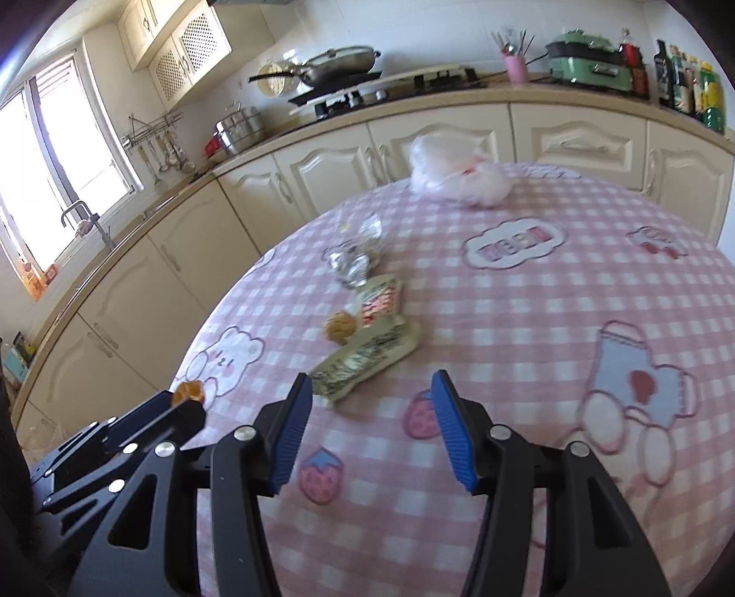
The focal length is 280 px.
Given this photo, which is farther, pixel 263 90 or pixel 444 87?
pixel 263 90

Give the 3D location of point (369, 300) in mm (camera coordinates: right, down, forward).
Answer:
(-1, -5, 202)

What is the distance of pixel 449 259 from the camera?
0.216 m

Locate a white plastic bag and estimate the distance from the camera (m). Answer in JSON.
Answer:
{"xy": [460, 175], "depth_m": 0.239}

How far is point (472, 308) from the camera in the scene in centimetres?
17.5

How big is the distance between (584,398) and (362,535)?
0.127 metres

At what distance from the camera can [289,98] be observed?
3.915ft

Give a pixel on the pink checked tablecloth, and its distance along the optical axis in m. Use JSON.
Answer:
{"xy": [528, 322], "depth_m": 0.153}

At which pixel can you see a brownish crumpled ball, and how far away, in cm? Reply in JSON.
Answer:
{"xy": [339, 326], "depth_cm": 18.1}

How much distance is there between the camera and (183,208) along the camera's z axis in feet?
3.155

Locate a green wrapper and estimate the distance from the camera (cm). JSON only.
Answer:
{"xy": [367, 357], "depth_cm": 16.4}

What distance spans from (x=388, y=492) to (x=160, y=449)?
99 millimetres

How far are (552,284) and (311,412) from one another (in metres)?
0.177

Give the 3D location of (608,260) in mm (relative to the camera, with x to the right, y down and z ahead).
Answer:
(183, -36, 158)

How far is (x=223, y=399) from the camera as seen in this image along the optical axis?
18.3 cm

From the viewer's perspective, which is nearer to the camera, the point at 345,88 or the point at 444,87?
the point at 444,87

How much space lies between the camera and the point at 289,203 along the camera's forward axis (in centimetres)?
105.8

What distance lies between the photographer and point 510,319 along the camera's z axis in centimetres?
15.9

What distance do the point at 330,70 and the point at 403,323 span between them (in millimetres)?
1064

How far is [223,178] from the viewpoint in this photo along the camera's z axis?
1.070m

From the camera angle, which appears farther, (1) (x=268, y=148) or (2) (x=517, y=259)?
(1) (x=268, y=148)

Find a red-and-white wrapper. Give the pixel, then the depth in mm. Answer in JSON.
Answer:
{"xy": [381, 298], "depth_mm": 192}
